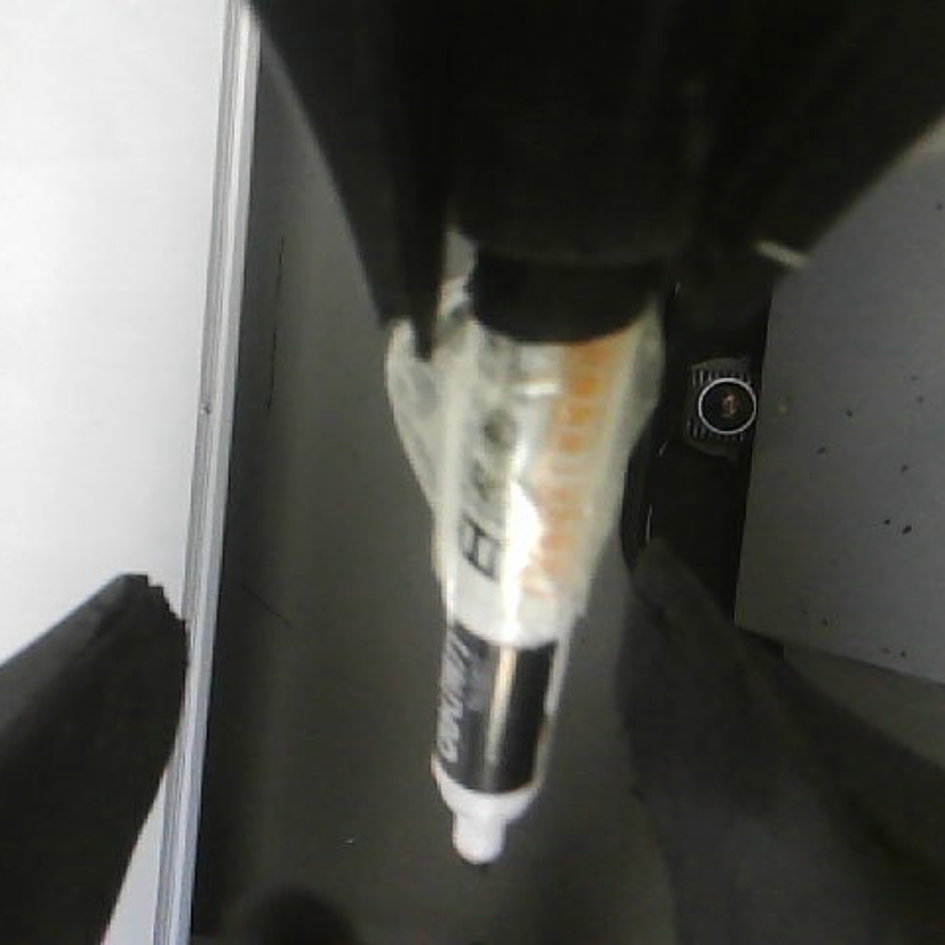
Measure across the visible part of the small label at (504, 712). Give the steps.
Real span ~ 1.1 cm
Edges: (440, 704), (544, 718)
Span in pixels = sqrt((544 - 440)**2 + (718 - 704)**2) = 105 px
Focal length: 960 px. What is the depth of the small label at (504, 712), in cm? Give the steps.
Depth = focal length * real span / span in pixels = 960 * 1.1 / 105 = 10.1 cm
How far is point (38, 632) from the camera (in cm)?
37.5
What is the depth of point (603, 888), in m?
1.027
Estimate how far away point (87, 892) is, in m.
0.095
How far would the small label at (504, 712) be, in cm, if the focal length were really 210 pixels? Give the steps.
Depth = focal length * real span / span in pixels = 210 * 1.1 / 105 = 2.2 cm
